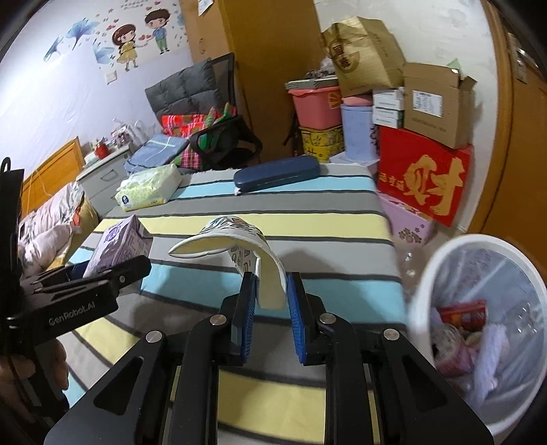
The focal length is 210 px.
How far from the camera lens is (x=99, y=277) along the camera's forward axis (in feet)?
0.349

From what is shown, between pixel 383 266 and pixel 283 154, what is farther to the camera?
pixel 283 154

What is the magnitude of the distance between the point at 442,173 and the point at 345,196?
23.04 inches

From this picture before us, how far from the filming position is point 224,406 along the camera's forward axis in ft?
0.374

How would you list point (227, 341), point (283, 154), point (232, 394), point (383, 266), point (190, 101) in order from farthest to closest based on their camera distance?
point (283, 154)
point (190, 101)
point (383, 266)
point (232, 394)
point (227, 341)

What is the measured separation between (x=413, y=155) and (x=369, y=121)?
0.230m

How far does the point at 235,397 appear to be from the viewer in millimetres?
120

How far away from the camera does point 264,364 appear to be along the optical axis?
13.9 cm

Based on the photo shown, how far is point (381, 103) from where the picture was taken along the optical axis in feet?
1.986

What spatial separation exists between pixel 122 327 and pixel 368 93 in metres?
1.002

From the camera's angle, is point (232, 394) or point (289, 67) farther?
point (289, 67)

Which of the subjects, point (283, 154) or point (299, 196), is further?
point (283, 154)

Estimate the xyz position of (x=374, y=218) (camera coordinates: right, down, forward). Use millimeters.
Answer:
(133, -12, 240)

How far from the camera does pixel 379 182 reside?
0.837 m

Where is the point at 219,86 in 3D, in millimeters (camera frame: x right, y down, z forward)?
(-197, -569, 697)

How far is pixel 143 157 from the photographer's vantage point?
30.61 inches

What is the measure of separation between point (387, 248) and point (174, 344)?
21.6 centimetres

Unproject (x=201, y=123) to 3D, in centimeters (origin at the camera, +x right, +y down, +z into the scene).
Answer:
(-27.9, -43.2, 76.8)

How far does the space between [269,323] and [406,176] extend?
2.674 ft

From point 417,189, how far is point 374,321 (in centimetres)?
76.1

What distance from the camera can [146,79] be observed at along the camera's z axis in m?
1.059

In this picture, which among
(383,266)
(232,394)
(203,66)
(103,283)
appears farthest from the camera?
(203,66)

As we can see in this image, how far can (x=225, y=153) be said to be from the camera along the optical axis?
803 millimetres
